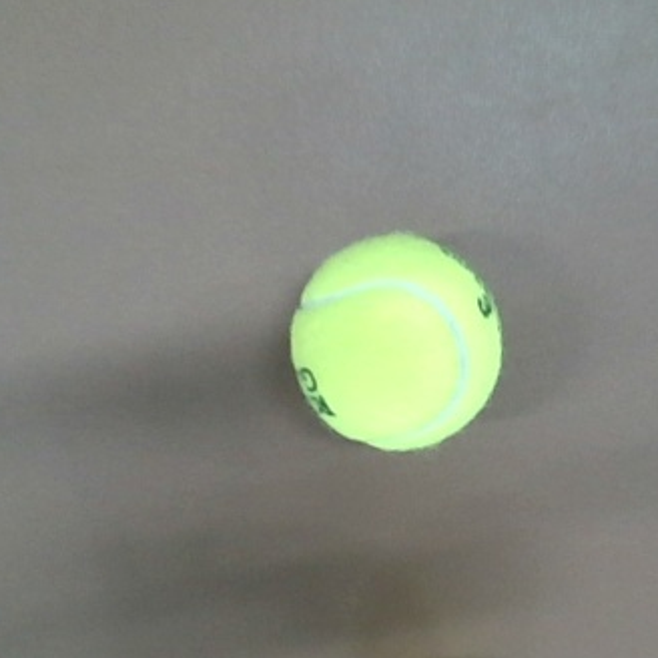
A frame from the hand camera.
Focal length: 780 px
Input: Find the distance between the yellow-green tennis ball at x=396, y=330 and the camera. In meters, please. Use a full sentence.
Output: The yellow-green tennis ball at x=396, y=330 lies at roughly 0.223 meters from the camera.
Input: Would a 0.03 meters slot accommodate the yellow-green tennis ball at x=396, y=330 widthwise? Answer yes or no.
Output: No
